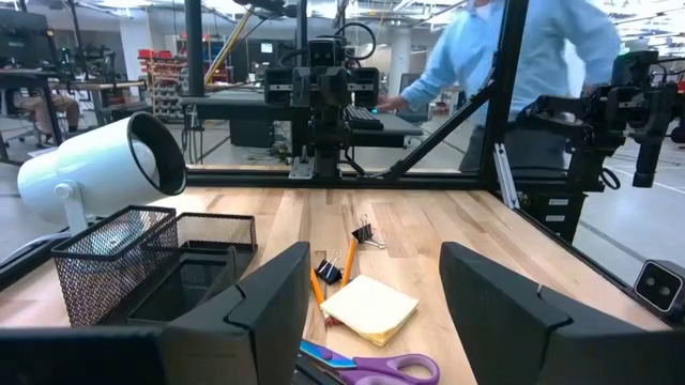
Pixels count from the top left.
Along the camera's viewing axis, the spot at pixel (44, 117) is 3.437 meters out.
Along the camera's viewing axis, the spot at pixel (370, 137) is 1.180 meters out.
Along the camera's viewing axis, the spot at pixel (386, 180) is 0.759 meters out.
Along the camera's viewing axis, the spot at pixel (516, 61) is 0.675 meters out.
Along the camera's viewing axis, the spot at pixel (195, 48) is 1.047 meters out.
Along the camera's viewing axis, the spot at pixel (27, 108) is 3.415 meters out.
